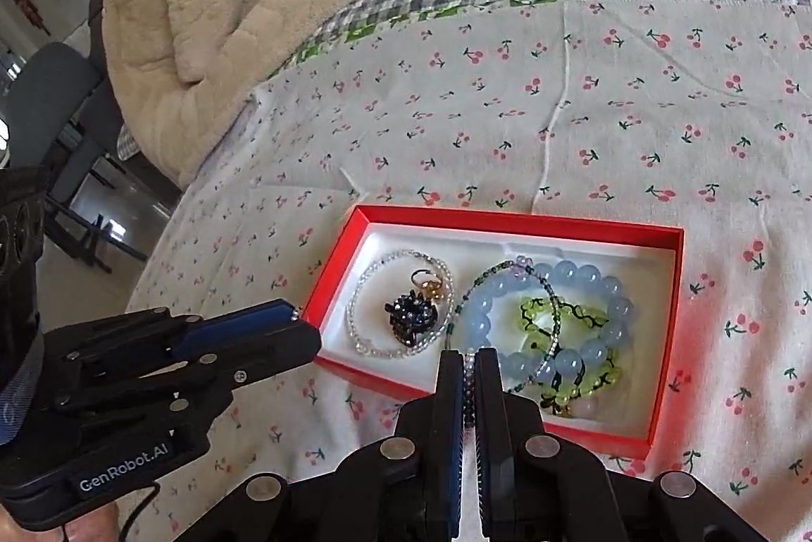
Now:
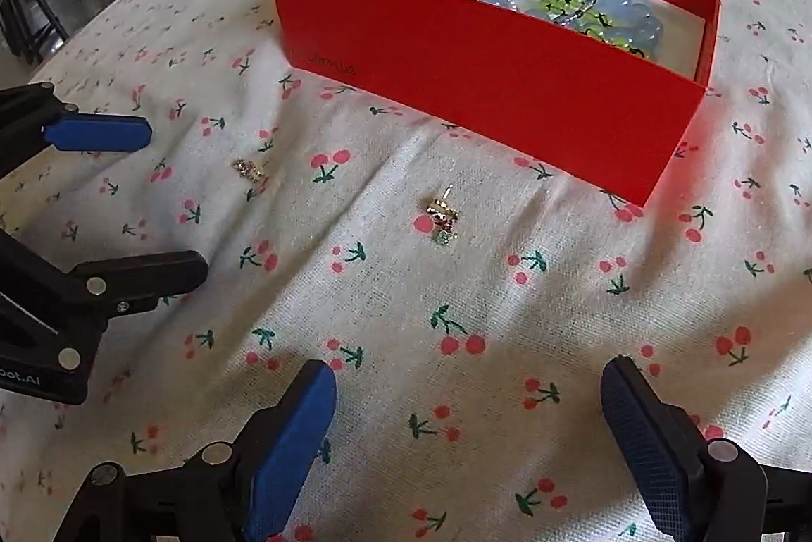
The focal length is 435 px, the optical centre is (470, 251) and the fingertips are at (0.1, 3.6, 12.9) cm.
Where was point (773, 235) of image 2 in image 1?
[760, 446]
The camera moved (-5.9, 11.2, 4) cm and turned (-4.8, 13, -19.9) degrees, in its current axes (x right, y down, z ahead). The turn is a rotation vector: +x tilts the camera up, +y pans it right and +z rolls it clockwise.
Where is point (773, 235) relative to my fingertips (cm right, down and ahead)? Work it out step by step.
Same point in image 1: (760, 446)
Lens distortion: too large to triangulate
Depth by eye ≈ 13.8 cm
Right of the camera ≈ 11.7 cm
Down from the camera ≈ -0.6 cm
Offset = (right, down, depth) - fingertips = (11.7, -0.6, 13.8) - (0.1, 3.6, 12.9) = (11.6, -4.2, 0.9) cm
Between the fingers? no
